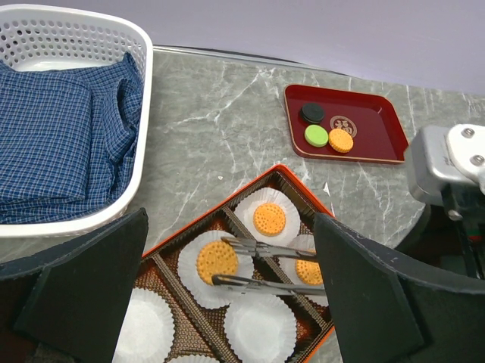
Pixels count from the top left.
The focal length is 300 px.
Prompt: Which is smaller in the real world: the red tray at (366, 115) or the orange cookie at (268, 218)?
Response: the orange cookie

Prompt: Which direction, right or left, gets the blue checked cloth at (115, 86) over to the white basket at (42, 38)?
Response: left

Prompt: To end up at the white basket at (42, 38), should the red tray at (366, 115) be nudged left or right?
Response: left

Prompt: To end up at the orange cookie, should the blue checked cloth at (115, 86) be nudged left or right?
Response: right

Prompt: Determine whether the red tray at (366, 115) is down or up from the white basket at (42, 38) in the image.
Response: down

